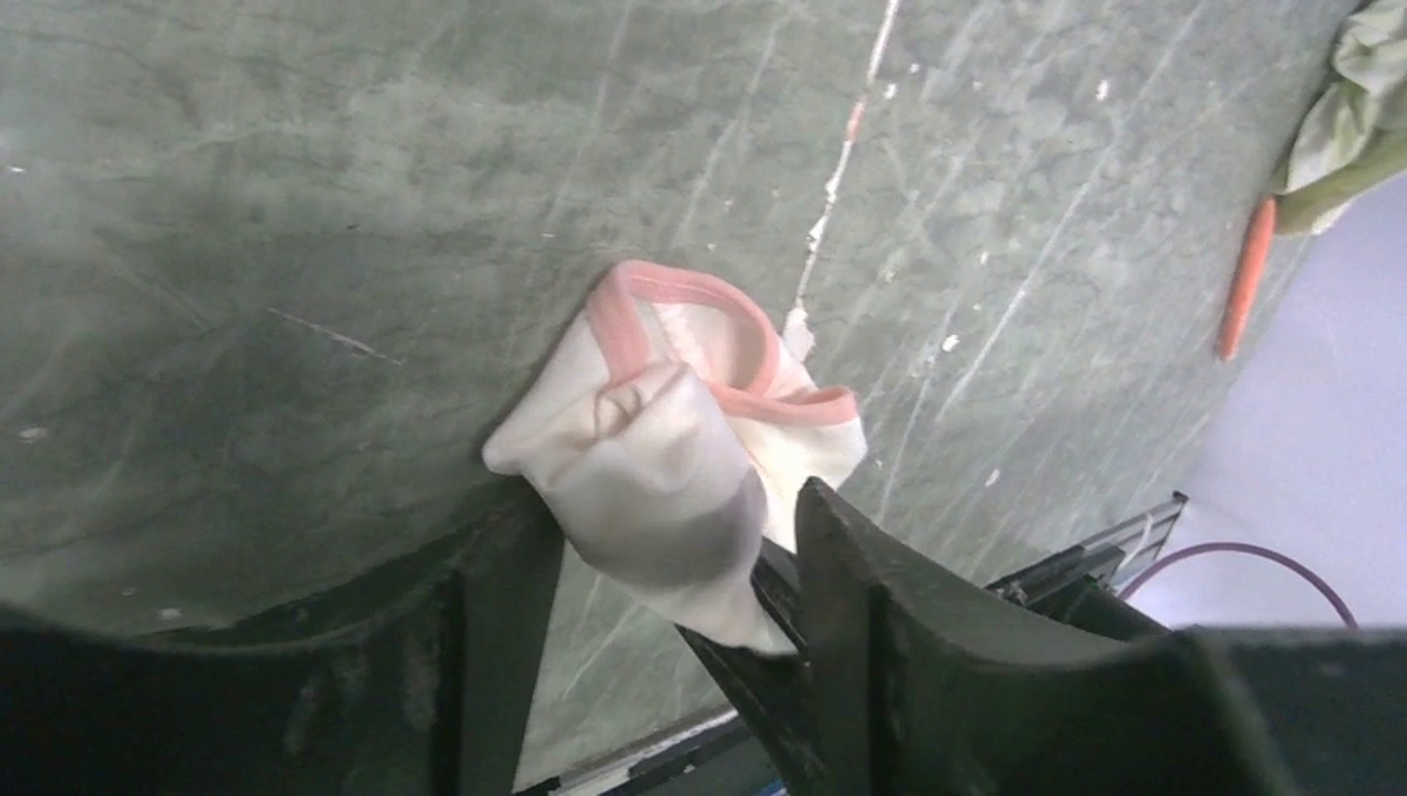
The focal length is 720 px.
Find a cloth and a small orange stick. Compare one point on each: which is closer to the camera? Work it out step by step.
Cloth: at (671, 430), depth ≈ 13.1 cm
Small orange stick: at (1263, 223), depth ≈ 40.5 cm
Comparison: 13.1 < 40.5
Answer: cloth
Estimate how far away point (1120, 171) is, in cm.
26.7
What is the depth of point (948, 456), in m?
0.277
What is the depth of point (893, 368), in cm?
22.1
